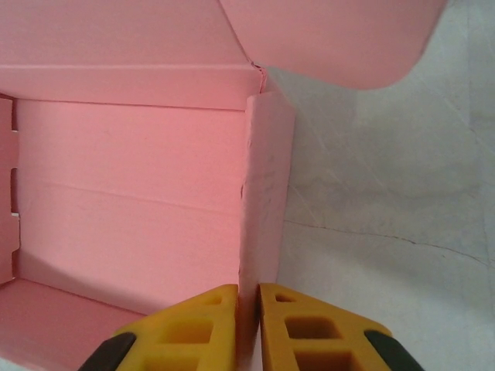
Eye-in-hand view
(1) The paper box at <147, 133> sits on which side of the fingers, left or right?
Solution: left
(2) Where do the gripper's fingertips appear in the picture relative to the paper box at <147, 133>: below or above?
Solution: below
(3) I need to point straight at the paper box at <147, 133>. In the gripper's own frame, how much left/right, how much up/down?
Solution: 4.4 cm to the left / 3.4 cm up
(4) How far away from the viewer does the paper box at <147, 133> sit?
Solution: 13.4 cm
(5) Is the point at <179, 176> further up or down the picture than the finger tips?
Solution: up
